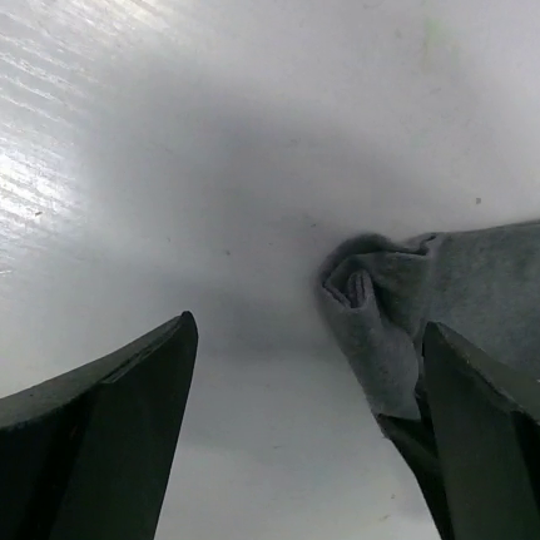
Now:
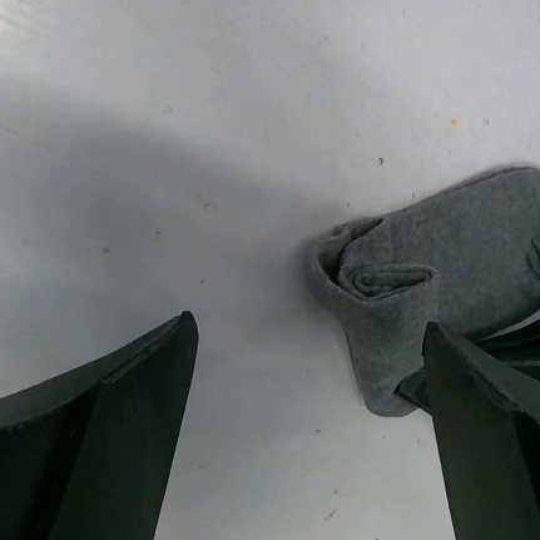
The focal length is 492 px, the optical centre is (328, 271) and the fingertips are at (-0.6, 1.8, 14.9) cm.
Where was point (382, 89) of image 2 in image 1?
[488, 135]
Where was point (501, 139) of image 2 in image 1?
out of view
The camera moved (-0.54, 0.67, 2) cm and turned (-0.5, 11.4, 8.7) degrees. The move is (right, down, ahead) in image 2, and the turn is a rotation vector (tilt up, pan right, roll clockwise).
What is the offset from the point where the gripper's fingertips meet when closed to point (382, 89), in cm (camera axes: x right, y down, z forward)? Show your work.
In image 1: (488, 135)
Lens distortion: small
With the camera's turn undone = (488, 135) rotated by (0.5, -11.4, -8.7) degrees = (364, 121)
Disparity in y = 121 - 89 = 32 px
Pixels from centre = 121 - 271 = -150 px
Depth = (focal length * move down - pixels from centre * move ahead) / disparity = (492 * 0.67 - (-150) * 2) / 32 = (329.64 - (-300)) / 32 = 629.64 / 32 = 19.7 cm
Right of the camera = (x - centre x) * depth / focal length = (382 - 328) * 19.7 / 492 = 2.2 cm
Down from the camera = (y - centre y) * depth / focal length = (89 - 271) * 19.7 / 492 = -7.3 cm
From the fingertips = (right, down, depth) - fingertips = (2.2, -7.3, 19.7) - (-0.6, 1.8, 14.9) = (2.8, -9.1, 4.8) cm
Would the fingertips close on that exact spot? no
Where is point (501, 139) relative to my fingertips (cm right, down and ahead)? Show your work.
In image 1: out of view, so can't triangulate
Depth: about 24.0 cm
Right of the camera = (x - centre x) * depth / focal length = (501 - 328) * 24.0 / 492 = 8.4 cm
Down from the camera = (y - centre y) * depth / focal length = (139 - 271) * 24.0 / 492 = -6.4 cm
From the fingertips = (right, down, depth) - fingertips = (8.4, -6.4, 24.0) - (-0.6, 1.8, 14.9) = (9.0, -8.2, 9.1) cm
Would the fingertips close on that exact spot? no
